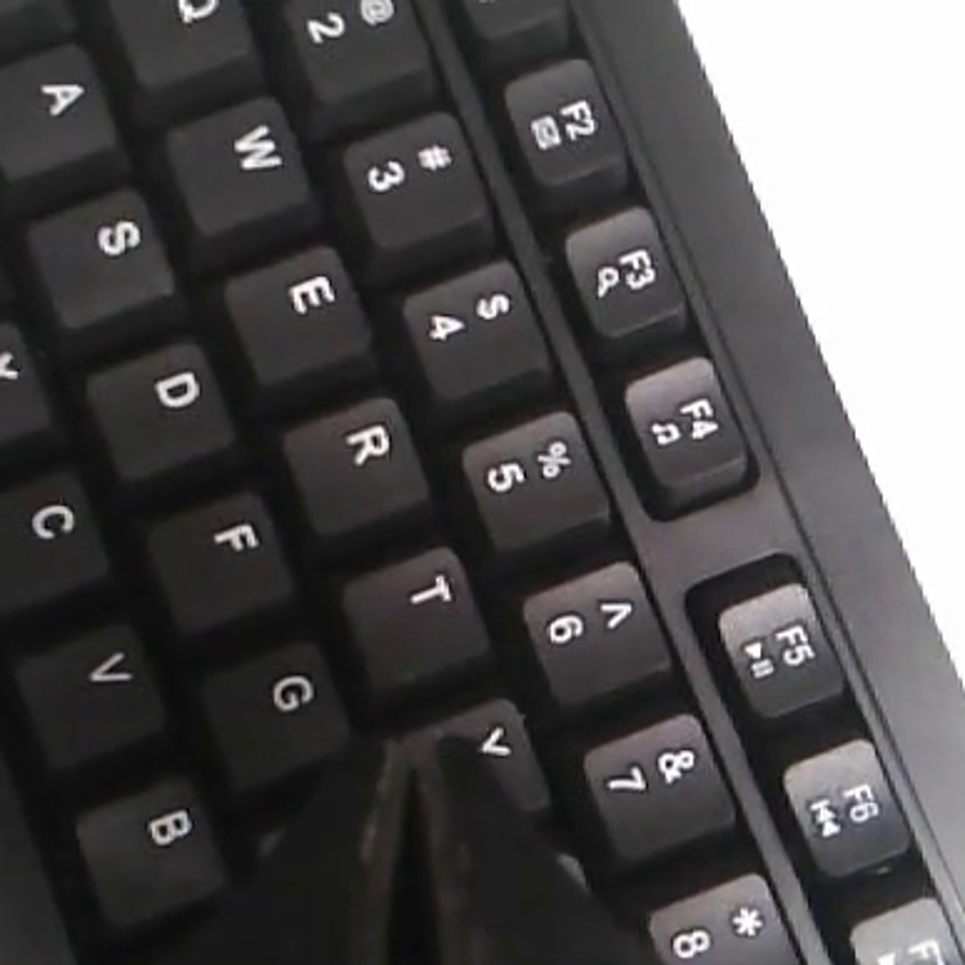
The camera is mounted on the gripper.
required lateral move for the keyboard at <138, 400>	Left.
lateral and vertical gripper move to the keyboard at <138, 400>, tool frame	3 cm to the left; 4 cm up.
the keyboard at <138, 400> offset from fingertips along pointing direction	4 cm.
